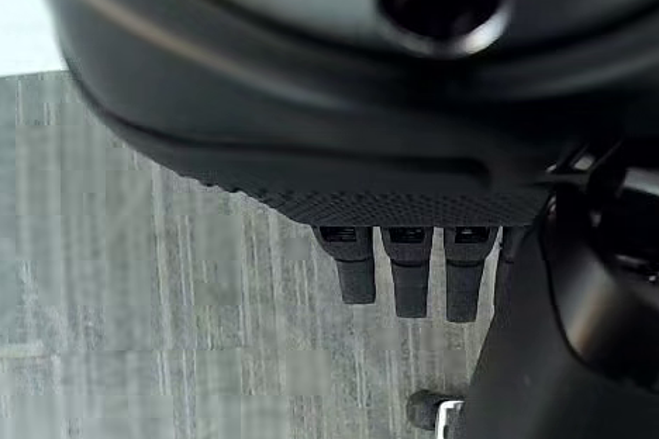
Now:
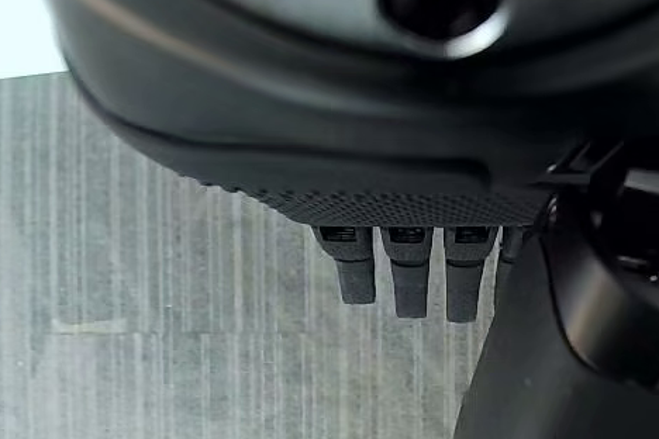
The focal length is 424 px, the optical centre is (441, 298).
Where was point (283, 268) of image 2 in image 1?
[214, 280]
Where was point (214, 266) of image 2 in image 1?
[138, 281]
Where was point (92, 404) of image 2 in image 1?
[9, 435]
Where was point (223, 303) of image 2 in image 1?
[149, 319]
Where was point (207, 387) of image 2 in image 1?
[137, 410]
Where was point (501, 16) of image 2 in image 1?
on the gripper
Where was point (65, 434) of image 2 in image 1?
out of view
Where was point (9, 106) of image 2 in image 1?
out of view
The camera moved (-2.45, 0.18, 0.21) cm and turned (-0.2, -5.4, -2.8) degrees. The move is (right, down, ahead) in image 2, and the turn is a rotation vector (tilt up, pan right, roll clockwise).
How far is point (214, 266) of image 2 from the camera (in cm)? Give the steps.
Match in image 1: (138, 281)
Lens distortion: small
Corrected for the turn = (138, 281) rotated by (0.2, 5.4, 2.8) degrees = (196, 268)
Disparity in x = 196 - 214 = -18 px
Pixels from centre = 196 - 441 = -245 px
Depth = (focal length * move right - pixels from centre * move ahead) / disparity = (424 * (-2.45) - (-245) * 0.21) / (-18) = (-1038.8 - (-51.45)) / (-18) = -987.35 / (-18) = 54.9 cm
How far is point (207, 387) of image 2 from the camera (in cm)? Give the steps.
Match in image 1: (137, 410)
Lens distortion: small
Corrected for the turn = (137, 410) rotated by (0.2, 5.4, 2.8) degrees = (189, 389)
Disparity in x = 189 - 207 = -18 px
Pixels from centre = 189 - 441 = -252 px
Depth = (focal length * move right - pixels from centre * move ahead) / disparity = (424 * (-2.45) - (-252) * 0.21) / (-18) = (-1038.8 - (-52.92)) / (-18) = -985.88 / (-18) = 54.8 cm
